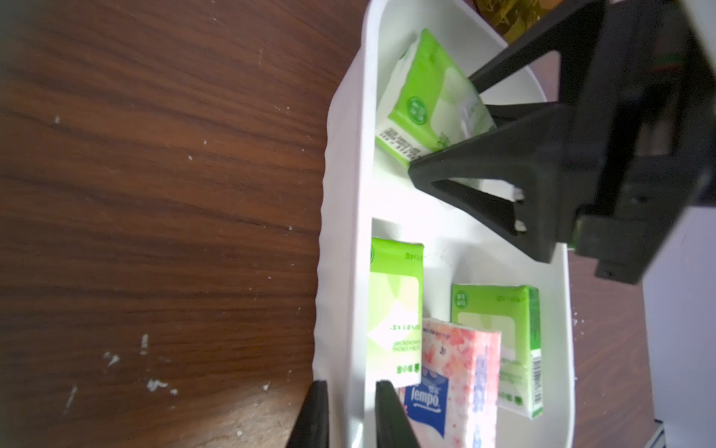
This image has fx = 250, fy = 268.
Teleop check: in the wrist view, should I jog up or down to line up with the pink packet at (451, 405), and how far?
(a) up 4.4 centimeters
(b) down 4.4 centimeters
=> b
Align with the green-and-white pocket tissue packet at (431, 114): left or right?
(a) right
(b) left
=> a
gripper has to go right for the pink packet at (451, 405)?
(a) No
(b) Yes
=> b
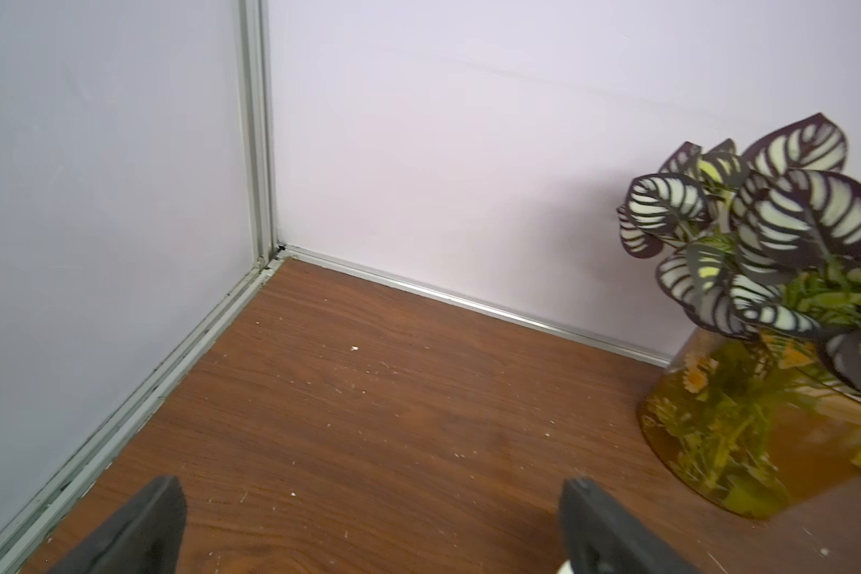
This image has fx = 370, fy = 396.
Align with the vase at (757, 429): left or right?
(a) left
(b) right
=> b
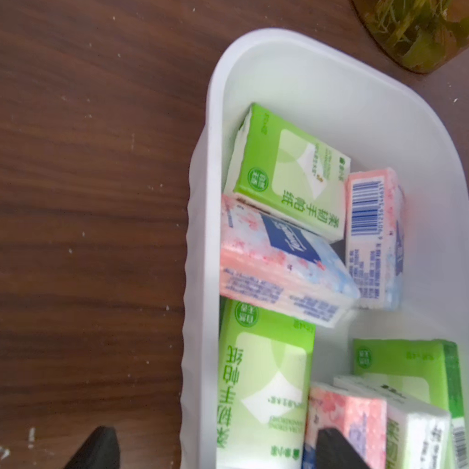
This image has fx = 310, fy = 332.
Align with the green packet at (287, 173): left or right?
(a) right
(b) left
=> a
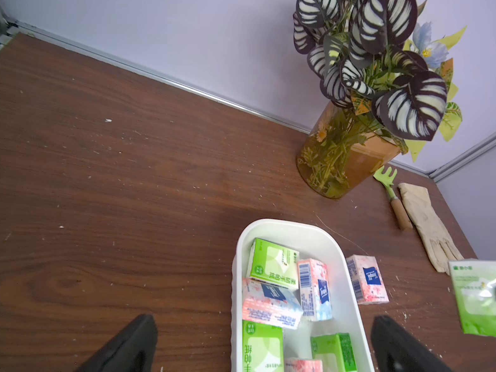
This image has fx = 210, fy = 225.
Align with the white storage box at (307, 238): left or right?
(a) left
(b) right
=> b
